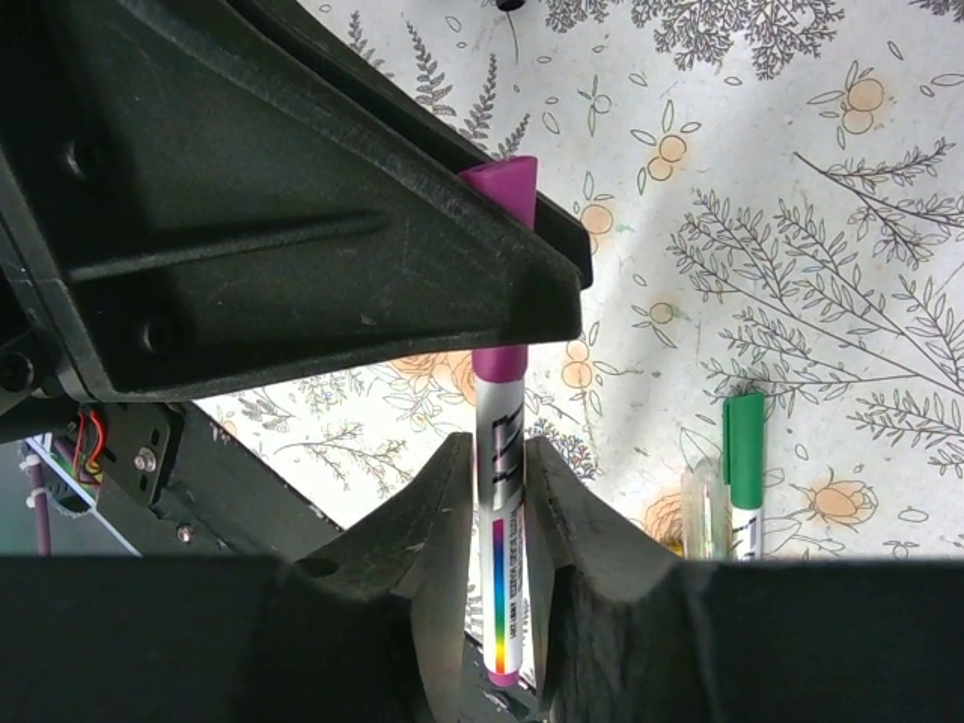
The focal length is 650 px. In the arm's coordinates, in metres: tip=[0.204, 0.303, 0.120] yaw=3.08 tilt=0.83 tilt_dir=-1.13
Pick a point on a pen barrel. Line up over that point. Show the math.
Pen barrel: at (497, 440)
Going straight down, the gripper lands at: (640, 372)
Offset right in the picture ≈ 0.007 m, ignoring height (the point only appears left of the landing spot because of the viewpoint)
Offset up in the picture ≈ 0.006 m, ignoring height (the point only appears below the landing spot because of the viewpoint)
Picture right, in the arm's axes = (cos(yaw), sin(yaw)) = (cos(3.08), sin(3.08)) = (-0.998, 0.062)
Picture up, in the arm's axes = (-sin(yaw), cos(yaw)) = (-0.062, -0.998)
Move = offset right · picture right + offset up · picture up = 0.007 · (-0.998, 0.062) + 0.006 · (-0.062, -0.998) = (-0.007, -0.006) m
Target = tip + move = (0.204, 0.303) + (-0.007, -0.006) = (0.197, 0.297) m
Distance to move = √((-0.007)² + (-0.006)²) = 0.009 m
Lined up already (within 0.02 m)? 0.009 < 0.02, so yes
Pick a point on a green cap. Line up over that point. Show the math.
Green cap: at (746, 407)
Going straight down, the gripper lands at: (640, 372)
Offset right in the picture ≈ 0.041 m
Offset up in the picture ≈ -0.008 m
Picture right, in the arm's axes = (cos(yaw), sin(yaw)) = (cos(3.08), sin(3.08)) = (-0.998, 0.062)
Picture up, in the arm's axes = (-sin(yaw), cos(yaw)) = (-0.062, -0.998)
Move = offset right · picture right + offset up · picture up = 0.041 · (-0.998, 0.062) + (-0.008) · (-0.062, -0.998) = (-0.040, 0.011) m
Target = tip + move = (0.204, 0.303) + (-0.040, 0.011) = (0.164, 0.314) m
Distance to move = √((-0.040)² + 0.011²) = 0.041 m
Lined up already (within 0.02 m)? 0.041 ≥ 0.02, so no
